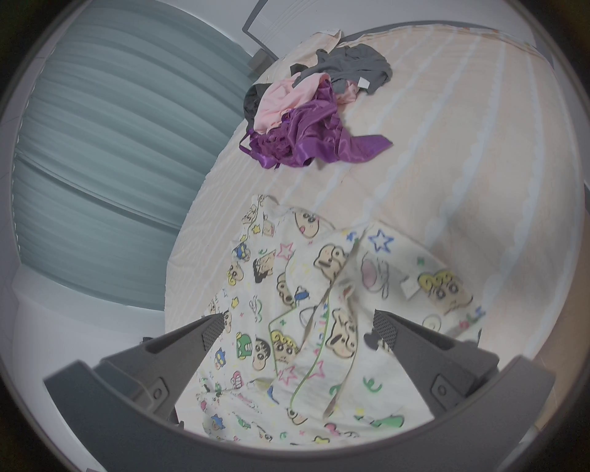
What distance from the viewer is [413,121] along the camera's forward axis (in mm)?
160

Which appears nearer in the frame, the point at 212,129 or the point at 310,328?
the point at 310,328

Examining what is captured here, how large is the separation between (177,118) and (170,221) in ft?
3.118

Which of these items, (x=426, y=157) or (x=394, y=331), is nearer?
(x=394, y=331)

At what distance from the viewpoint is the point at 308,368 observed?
5.95 inches

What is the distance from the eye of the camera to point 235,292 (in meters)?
0.299

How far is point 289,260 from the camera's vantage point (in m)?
0.209

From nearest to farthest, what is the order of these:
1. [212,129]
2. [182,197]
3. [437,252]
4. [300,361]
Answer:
[437,252] < [300,361] < [212,129] < [182,197]

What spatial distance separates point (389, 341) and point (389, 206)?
0.462 feet

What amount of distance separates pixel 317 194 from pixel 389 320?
0.203 meters

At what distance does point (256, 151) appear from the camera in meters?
0.359

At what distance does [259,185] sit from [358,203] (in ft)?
0.890

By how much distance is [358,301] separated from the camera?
0.499 feet

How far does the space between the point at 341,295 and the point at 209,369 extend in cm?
41.3

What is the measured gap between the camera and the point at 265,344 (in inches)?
7.99

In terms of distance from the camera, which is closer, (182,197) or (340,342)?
(340,342)

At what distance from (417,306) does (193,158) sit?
1.612m

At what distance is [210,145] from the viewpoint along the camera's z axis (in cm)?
116.3

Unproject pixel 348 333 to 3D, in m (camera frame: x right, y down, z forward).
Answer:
(0.056, 0.100, 0.143)

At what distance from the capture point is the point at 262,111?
0.355 meters

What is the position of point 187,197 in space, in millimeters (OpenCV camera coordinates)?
(-1014, -373, 1310)

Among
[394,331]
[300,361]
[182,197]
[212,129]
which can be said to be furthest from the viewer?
[182,197]

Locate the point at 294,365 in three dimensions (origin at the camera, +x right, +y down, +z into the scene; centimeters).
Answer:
(0.1, 15.8, 16.1)
